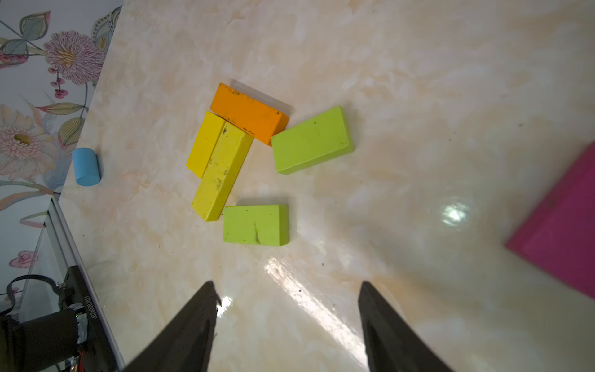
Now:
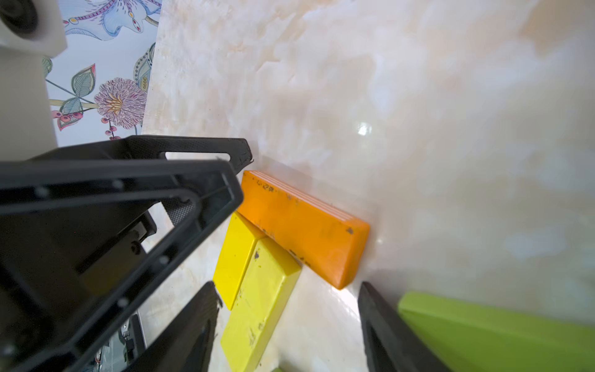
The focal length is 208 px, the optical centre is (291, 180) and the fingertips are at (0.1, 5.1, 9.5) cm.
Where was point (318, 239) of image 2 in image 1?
[260, 119]
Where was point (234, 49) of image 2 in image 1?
[210, 11]
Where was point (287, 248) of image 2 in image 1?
[242, 127]
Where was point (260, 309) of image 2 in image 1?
[226, 160]
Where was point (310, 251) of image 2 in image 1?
[255, 127]
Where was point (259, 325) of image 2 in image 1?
[224, 172]
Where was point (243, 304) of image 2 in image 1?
[212, 167]
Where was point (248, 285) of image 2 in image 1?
[217, 152]
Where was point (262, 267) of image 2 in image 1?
[228, 136]
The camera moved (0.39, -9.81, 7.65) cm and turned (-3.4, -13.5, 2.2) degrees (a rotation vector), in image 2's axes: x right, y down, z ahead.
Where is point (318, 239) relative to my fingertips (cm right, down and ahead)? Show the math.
In image 1: (260, 119)
Lens distortion: small, but non-square pixels can throw off triangulation
Depth ≈ 9.8 cm
Right of the camera ≈ 1.3 cm
Down from the camera ≈ 2.6 cm
Offset = (right, down, depth) - fingertips = (1.3, 2.6, 9.8) - (0.1, 5.1, 9.5) = (1.2, -2.5, 0.3) cm
Is that point where the fingertips would close? no
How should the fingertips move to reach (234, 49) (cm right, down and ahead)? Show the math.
In image 1: (210, 11)
Lens distortion: small, but non-square pixels can throw off triangulation
Depth ≈ 18.7 cm
Right of the camera ≈ -5.1 cm
Down from the camera ≈ -11.0 cm
Offset = (right, down, depth) - fingertips = (-5.1, -11.0, 18.7) - (0.1, 5.1, 9.5) = (-5.2, -16.1, 9.2) cm
Is that point where the fingertips would close? no
